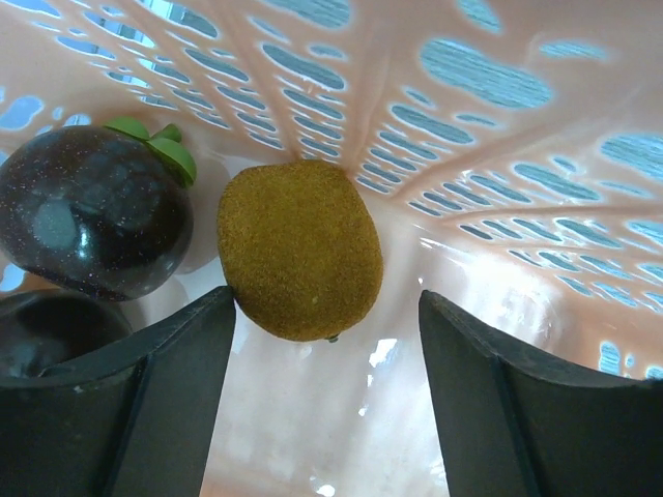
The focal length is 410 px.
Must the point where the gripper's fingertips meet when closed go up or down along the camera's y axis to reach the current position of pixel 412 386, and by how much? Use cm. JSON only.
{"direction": "down", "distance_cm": 4.7}

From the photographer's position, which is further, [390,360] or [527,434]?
[390,360]

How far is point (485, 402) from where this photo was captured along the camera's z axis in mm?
87

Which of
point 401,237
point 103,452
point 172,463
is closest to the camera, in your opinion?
point 103,452

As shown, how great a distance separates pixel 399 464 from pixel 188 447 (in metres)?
0.128

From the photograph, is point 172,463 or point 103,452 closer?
point 103,452

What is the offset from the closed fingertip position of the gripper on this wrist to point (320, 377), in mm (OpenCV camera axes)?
(-3, 43, 41)

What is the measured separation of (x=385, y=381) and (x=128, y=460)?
135mm

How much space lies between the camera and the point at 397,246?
0.592 ft

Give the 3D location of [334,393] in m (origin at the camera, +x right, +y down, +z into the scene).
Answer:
(0.001, 0.068, 0.191)

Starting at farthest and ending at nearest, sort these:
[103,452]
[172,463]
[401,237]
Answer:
[401,237]
[172,463]
[103,452]

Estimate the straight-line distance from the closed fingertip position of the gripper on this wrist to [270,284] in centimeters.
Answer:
2.6

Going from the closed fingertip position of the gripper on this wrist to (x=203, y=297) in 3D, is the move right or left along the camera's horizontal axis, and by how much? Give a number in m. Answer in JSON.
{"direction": "left", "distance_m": 0.039}

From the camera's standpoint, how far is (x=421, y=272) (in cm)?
18.2

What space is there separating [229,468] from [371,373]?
86 mm

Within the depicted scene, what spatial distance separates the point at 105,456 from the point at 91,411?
1.1 centimetres

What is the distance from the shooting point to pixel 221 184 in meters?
0.178

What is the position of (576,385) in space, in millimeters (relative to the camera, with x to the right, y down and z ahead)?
(35, 20, 58)

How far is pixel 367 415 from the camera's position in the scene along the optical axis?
192 millimetres

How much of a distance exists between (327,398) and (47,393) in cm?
15.4

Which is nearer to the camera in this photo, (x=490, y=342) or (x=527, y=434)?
(x=527, y=434)

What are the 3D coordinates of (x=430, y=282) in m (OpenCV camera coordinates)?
(0.044, 0.014, 0.183)

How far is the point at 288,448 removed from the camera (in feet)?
0.643

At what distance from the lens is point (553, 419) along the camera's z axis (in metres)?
0.060

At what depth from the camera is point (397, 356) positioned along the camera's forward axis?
18.8 cm

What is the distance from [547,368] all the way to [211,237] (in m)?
0.141

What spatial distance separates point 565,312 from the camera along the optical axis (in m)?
0.177
